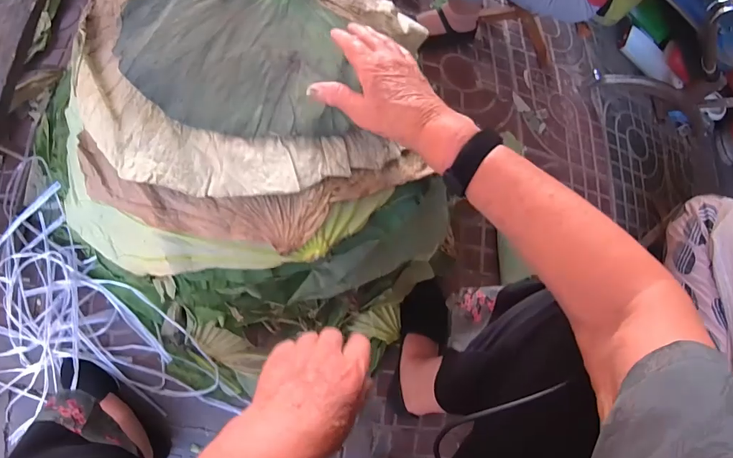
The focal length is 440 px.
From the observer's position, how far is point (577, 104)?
1121 millimetres

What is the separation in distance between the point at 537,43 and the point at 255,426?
1.193m

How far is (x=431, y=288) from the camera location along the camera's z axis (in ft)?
2.735

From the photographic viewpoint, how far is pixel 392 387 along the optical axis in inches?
30.27

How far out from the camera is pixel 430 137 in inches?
14.24

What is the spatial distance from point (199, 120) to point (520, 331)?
38.8 cm

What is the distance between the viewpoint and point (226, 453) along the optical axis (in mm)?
240

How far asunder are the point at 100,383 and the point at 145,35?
0.565m

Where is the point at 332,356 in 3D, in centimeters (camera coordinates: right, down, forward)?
(-2.3, 9.4, 31.5)

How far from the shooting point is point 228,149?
15.73 inches

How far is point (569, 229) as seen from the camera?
30.7 cm

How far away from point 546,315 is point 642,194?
100.5cm

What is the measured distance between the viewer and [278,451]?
0.246 meters

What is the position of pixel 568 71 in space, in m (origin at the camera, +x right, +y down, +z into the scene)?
(0.621, -0.462, 1.163)

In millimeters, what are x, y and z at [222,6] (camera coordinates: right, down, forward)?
(-144, -247, 422)

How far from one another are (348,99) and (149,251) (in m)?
0.248

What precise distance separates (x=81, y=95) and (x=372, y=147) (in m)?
0.315

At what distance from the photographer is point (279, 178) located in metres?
0.406
